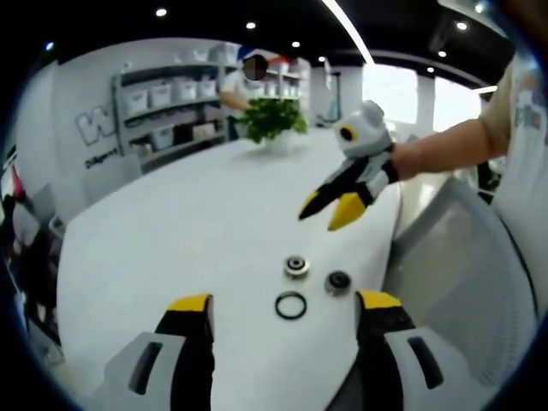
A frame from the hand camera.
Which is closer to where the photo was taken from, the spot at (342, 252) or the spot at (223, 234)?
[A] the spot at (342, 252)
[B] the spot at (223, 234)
A
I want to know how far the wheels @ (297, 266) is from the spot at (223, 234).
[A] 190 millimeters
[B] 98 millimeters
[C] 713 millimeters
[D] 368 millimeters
A
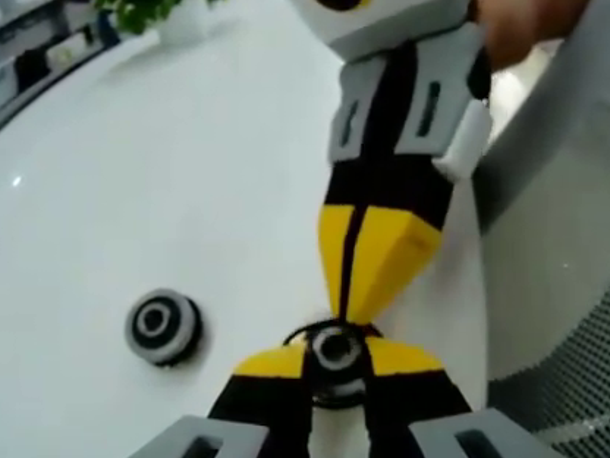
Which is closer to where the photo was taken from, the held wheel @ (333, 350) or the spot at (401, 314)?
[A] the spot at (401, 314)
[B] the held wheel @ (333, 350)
B
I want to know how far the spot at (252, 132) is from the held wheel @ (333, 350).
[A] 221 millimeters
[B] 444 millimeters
A
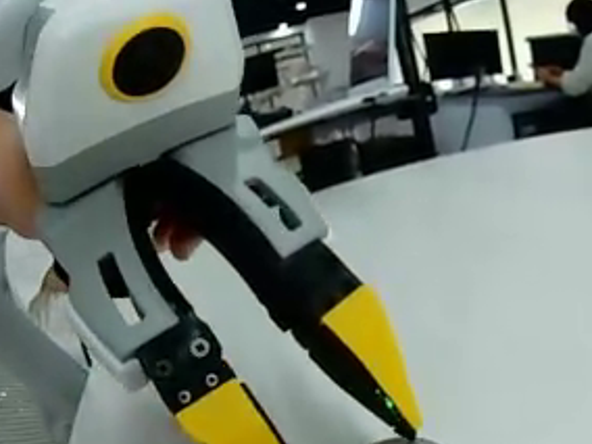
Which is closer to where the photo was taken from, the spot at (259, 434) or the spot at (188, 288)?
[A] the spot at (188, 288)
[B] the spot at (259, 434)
B
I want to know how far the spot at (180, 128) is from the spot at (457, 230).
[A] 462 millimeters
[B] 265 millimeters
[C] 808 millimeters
B
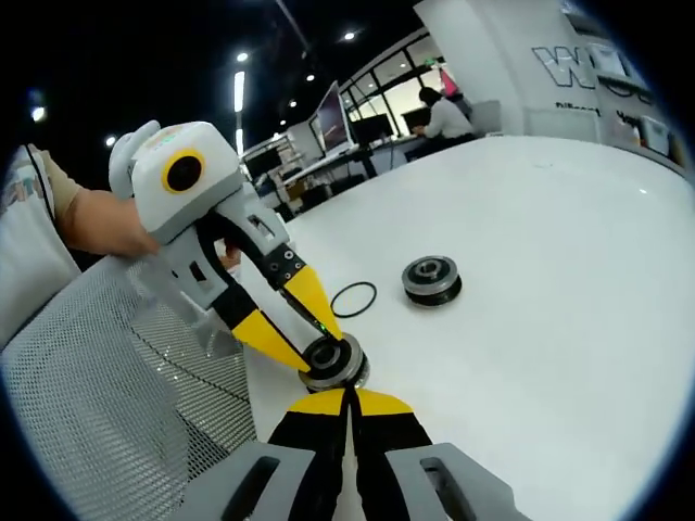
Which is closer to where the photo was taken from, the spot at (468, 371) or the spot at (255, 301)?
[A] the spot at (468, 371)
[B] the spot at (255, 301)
A
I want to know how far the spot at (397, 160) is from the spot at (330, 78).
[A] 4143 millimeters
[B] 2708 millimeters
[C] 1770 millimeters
B
